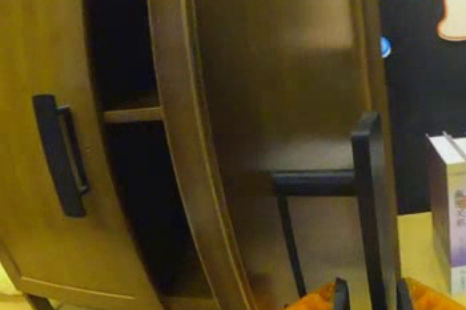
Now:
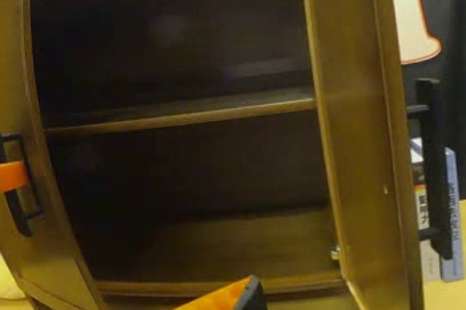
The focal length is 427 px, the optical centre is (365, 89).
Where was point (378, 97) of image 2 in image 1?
moved
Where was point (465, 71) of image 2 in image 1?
out of view
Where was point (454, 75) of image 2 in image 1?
out of view
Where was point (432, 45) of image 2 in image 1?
out of view
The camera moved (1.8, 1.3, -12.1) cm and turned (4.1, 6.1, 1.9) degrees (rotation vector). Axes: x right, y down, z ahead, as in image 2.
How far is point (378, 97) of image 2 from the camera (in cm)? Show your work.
In image 1: it moved, so can't triangulate
Depth by eye ≈ 23.2 cm
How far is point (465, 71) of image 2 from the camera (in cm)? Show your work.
In image 1: out of view, so can't triangulate
Depth by eye ≈ 119.7 cm
